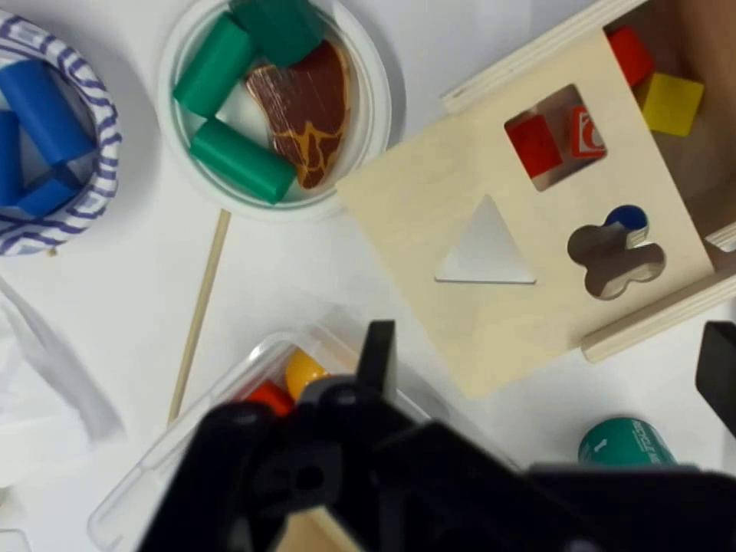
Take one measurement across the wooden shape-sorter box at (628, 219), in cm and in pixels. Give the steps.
Real size ≈ 14.4 cm
Edge pixels: (542, 37), (677, 322)
Size in pixels = √((677 - 542)² + (322 - 37)²) = 315 px
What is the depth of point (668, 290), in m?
0.272
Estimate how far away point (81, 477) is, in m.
0.479
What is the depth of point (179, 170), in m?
0.393
